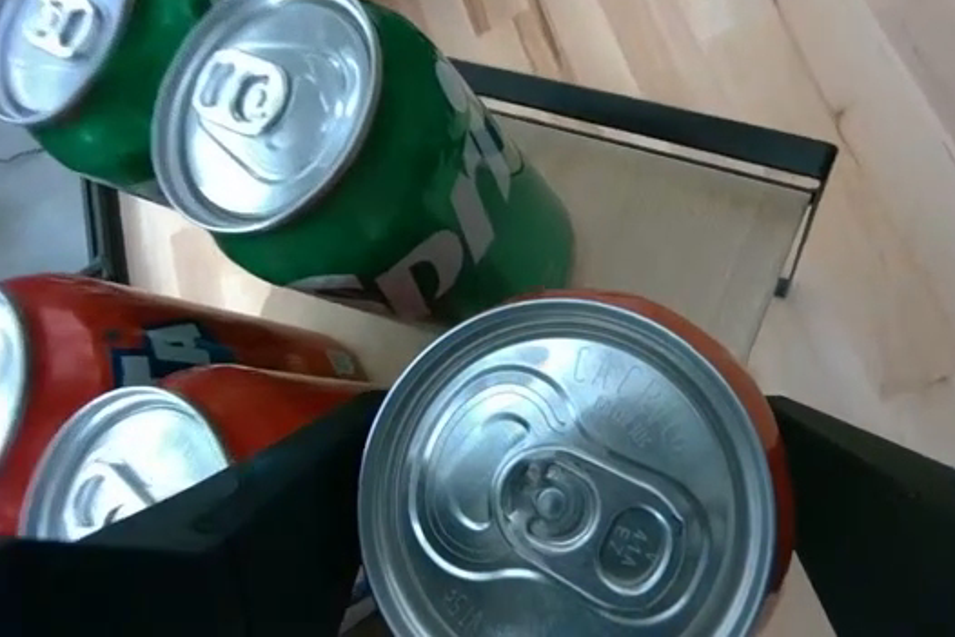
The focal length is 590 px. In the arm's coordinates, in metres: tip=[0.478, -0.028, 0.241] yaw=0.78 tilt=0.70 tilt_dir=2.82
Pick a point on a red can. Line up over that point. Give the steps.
Red can: at (569, 474)
Going straight down, the gripper lands at: (575, 418)
Gap right in the picture ≈ 0.007 m
Gap up in the picture ≈ -0.010 m
Picture right, in the arm's axes = (cos(yaw), sin(yaw)) = (cos(0.78), sin(0.78)) = (0.711, 0.703)
Picture up, in the arm's axes = (-sin(yaw), cos(yaw)) = (-0.703, 0.711)
Move = gap right × picture right + gap up × picture up = 0.007 × (0.711, 0.703) + (-0.010) × (-0.703, 0.711) = (0.012, -0.002) m
Goal = tip + move = (0.478, -0.028) + (0.012, -0.002) = (0.490, -0.030) m
Distance to move = √(0.012² + (-0.002)²) = 0.012 m
Lined up before the move (within 0.02 m)? 0.012 < 0.02, so yes
